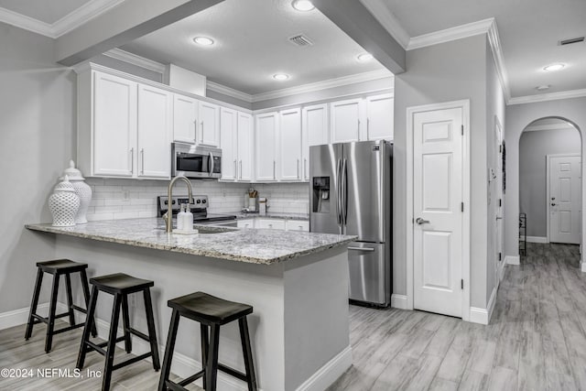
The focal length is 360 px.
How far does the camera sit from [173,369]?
231cm

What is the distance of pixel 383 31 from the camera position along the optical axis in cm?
305

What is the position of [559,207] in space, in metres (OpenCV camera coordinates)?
(5.93, 0.26, 7.99)

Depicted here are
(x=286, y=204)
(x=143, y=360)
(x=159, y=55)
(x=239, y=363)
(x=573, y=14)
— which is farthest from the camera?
(x=286, y=204)

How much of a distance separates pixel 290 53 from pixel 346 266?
2457mm

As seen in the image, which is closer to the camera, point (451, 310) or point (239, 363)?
point (239, 363)

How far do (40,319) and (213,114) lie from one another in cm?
279

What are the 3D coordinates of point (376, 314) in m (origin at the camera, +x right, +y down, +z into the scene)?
(0.80, 1.14, 3.45)

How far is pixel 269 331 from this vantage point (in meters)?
1.89

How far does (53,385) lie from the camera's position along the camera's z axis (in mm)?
2176

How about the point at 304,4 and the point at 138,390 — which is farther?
the point at 304,4

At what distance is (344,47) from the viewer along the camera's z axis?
3.67 m

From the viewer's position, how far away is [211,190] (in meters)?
4.98

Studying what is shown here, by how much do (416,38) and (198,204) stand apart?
3.15 m

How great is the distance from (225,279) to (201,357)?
0.50 m

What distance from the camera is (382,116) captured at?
4.25 metres

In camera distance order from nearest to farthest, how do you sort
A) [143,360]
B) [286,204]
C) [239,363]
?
[239,363], [143,360], [286,204]

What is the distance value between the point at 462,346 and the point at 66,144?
12.7ft

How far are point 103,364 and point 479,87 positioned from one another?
146 inches

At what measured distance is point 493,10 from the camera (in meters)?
2.94

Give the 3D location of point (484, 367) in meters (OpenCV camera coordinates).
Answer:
(1.28, 1.15, 2.40)

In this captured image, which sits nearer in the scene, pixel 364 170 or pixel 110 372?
pixel 110 372

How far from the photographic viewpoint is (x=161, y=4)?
2430 mm
